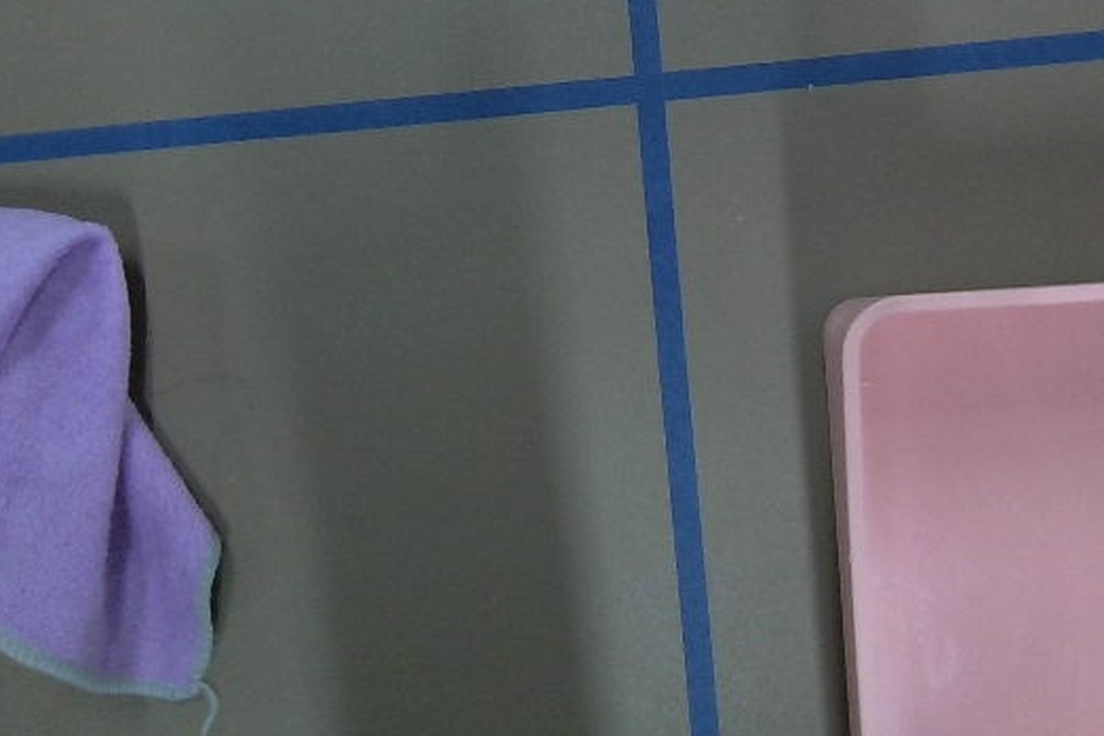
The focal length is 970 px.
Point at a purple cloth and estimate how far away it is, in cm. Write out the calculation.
Pixel: (93, 549)
Edges: (94, 226), (94, 690)
Apparent size = 690 - 226 = 464 px
Physical size: about 15.9 cm
Distance from the camera = focal length * physical size / apparent size = 970 * 15.9 / 464 = 33.2 cm
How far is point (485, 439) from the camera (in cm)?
35.2
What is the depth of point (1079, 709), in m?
0.341
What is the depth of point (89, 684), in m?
0.329
